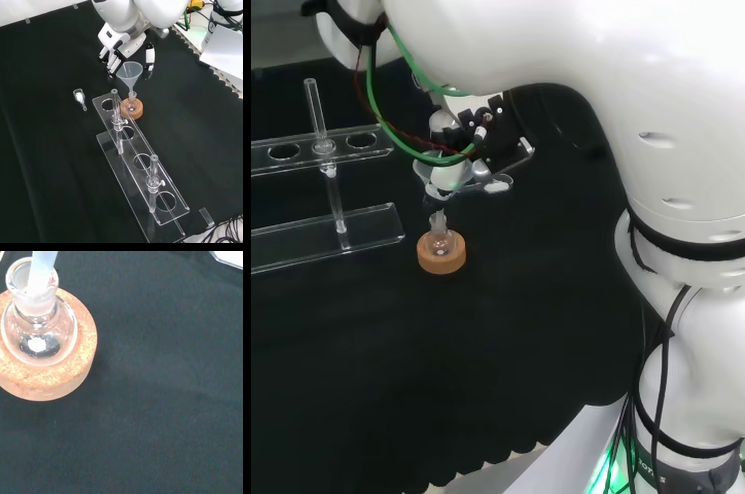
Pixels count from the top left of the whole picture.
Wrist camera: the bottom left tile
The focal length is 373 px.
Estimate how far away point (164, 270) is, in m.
0.325
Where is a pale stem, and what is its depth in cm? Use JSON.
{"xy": [42, 269], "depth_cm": 18.9}
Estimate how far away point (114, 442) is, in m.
0.265
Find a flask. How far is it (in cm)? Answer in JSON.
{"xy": [38, 327], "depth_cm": 23.3}
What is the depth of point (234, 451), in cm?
27.9
